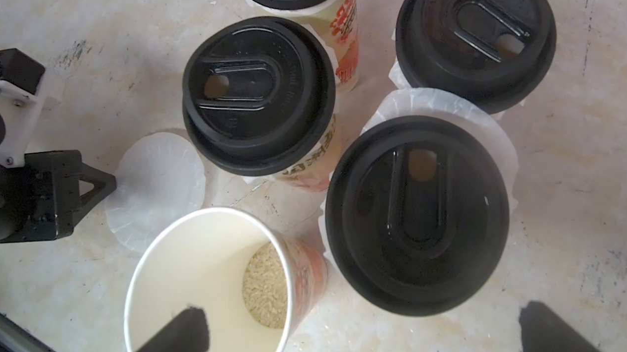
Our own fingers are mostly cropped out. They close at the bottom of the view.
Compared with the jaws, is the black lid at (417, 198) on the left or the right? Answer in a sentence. Relative to the gripper, the black lid at (417, 198) is on the right.
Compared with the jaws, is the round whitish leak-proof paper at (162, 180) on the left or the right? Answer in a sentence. Relative to the gripper, the round whitish leak-proof paper at (162, 180) is on the left.
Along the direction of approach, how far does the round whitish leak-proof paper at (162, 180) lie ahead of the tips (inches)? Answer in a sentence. Moving straight along its axis, the tool tip reaches the level of the round whitish leak-proof paper at (162, 180) after 10 in.
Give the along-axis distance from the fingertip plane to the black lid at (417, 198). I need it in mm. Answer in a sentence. The remaining forward travel before the fingers are even with the black lid at (417, 198) is 68 mm.
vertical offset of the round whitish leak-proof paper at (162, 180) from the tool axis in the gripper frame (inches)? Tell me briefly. Move 4 in down.
